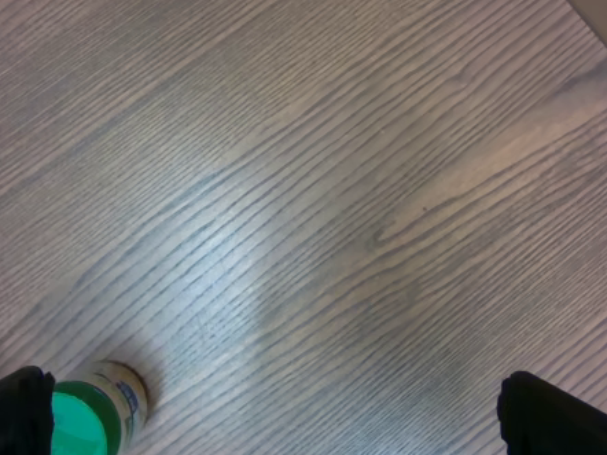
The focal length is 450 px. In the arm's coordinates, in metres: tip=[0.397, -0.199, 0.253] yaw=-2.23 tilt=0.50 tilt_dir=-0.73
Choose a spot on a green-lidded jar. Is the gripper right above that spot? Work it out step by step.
Green-lidded jar: pixel (100, 400)
Going straight down, the gripper lands at: (276, 296)
Offset right in the picture ~ -0.109 m
Offset up in the picture ~ -0.058 m
Picture right, in the arm's axes = (cos(yaw), sin(yaw)) = (cos(-2.23), sin(-2.23)) = (-0.612, -0.790)
Picture up, in the arm's axes = (-sin(yaw), cos(yaw)) = (0.790, -0.612)
Move = offset right * picture right + offset up * picture up = -0.109 * (-0.612, -0.790) + (-0.058) * (0.790, -0.612) = (0.021, 0.122) m
Target = tip + move = (0.397, -0.199) + (0.021, 0.122) = (0.418, -0.077) m
Distance to move = sqrt(0.021**2 + 0.122**2) = 0.124 m
Lined up (within 0.02 m)? 0.124 >= 0.02, so no
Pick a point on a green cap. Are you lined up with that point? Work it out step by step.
Green cap: pixel (85, 425)
Going straight down, the gripper lands at: (276, 296)
Offset right in the picture ~ -0.114 m
Offset up in the picture ~ -0.070 m
Picture right, in the arm's axes = (cos(yaw), sin(yaw)) = (cos(-2.23), sin(-2.23)) = (-0.612, -0.790)
Picture up, in the arm's axes = (-sin(yaw), cos(yaw)) = (0.790, -0.612)
Move = offset right * picture right + offset up * picture up = -0.114 * (-0.612, -0.790) + (-0.070) * (0.790, -0.612) = (0.014, 0.133) m
Target = tip + move = (0.397, -0.199) + (0.014, 0.133) = (0.411, -0.066) m
Distance to move = sqrt(0.014**2 + 0.133**2) = 0.134 m
Lined up (within 0.02 m)? 0.134 >= 0.02, so no
